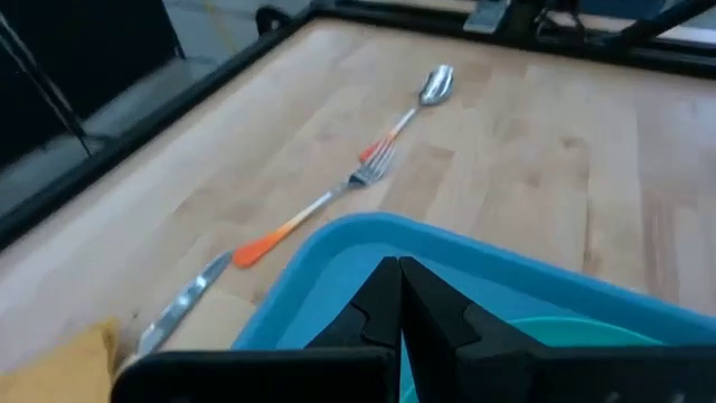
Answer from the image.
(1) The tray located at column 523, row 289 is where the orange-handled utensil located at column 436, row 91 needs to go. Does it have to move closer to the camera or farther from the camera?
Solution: closer
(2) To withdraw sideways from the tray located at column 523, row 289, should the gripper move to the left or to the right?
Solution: left
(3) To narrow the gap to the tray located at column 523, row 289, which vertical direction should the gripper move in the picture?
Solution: down
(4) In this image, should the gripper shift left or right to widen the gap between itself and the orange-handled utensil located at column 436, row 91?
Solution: left
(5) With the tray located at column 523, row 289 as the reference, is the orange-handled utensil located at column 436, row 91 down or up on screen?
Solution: up
